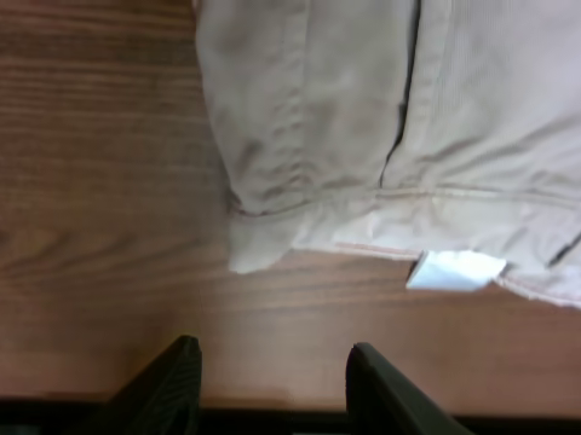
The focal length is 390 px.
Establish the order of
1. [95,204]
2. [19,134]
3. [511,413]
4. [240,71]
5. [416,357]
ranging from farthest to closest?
[511,413] > [416,357] > [95,204] > [19,134] > [240,71]

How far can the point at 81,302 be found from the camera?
0.725ft

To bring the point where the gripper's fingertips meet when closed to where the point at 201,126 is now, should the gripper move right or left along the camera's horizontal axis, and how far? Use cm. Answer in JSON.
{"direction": "left", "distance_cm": 2.9}

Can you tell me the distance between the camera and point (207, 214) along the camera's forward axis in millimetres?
175

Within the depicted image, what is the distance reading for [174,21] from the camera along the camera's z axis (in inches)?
4.73

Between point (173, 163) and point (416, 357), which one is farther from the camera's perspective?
point (416, 357)

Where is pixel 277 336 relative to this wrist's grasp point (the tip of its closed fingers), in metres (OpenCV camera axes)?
(-0.004, 0.041, 0.151)

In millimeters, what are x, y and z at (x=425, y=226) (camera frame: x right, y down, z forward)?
(53, 4, 157)

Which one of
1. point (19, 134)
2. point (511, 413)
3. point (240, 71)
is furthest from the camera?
point (511, 413)

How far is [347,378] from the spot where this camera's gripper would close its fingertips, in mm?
19

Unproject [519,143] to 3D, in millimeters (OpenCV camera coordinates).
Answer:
(79, -26, 137)

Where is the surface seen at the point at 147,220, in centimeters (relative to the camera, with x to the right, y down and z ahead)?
(-6.6, 0.1, 17.8)

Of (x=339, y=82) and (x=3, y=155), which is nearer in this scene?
(x=339, y=82)

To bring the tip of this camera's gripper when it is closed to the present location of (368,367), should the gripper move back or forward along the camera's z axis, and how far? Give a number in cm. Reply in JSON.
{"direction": "back", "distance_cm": 1.8}

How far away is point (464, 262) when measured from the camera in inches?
7.14

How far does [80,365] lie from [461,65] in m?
0.296

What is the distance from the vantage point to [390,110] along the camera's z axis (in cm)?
13.2

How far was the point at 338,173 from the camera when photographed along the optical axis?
14.2 centimetres

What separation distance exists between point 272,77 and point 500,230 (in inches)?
4.24

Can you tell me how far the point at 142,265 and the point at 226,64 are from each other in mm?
119

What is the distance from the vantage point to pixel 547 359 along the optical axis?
0.873 ft

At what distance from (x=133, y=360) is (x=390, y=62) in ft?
0.820

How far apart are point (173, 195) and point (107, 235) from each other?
0.146 ft

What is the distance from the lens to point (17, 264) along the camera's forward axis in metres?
0.198

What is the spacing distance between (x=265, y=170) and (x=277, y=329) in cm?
13.2

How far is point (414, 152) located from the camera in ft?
0.456

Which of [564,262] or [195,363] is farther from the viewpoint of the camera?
[564,262]
